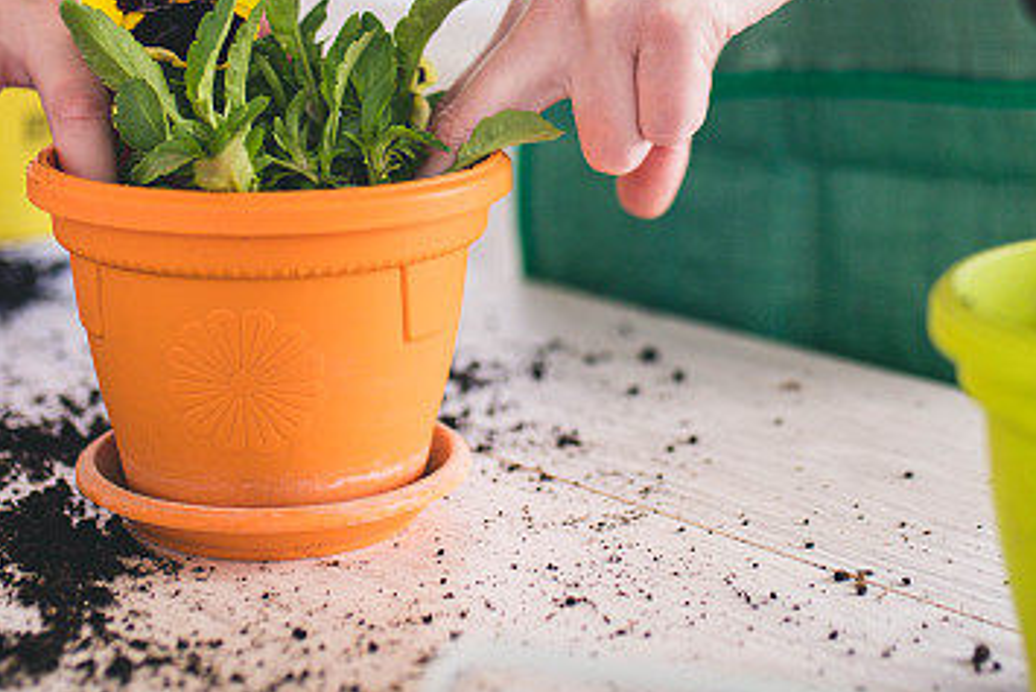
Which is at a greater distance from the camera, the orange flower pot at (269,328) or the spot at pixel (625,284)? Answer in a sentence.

Between the orange flower pot at (269,328) and the spot at pixel (625,284), the one lying at greater depth is the spot at pixel (625,284).

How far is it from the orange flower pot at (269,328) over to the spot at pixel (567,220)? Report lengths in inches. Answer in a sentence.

Taking depth into account, the orange flower pot at (269,328) and the spot at pixel (567,220) are 14.0 inches apart.

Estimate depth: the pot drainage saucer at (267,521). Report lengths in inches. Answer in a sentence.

Relative to the camera, the pot drainage saucer at (267,521) sits at a depth of 25.0 inches.

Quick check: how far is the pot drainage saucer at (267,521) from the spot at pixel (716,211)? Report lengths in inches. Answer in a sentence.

Going straight from the pot drainage saucer at (267,521) to the spot at pixel (716,211) covers 13.7 inches.

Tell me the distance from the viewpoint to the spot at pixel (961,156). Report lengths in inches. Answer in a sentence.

The spot at pixel (961,156) appears at a camera distance of 35.0 inches.

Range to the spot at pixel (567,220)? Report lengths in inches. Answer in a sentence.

The spot at pixel (567,220) lies at roughly 38.5 inches from the camera.

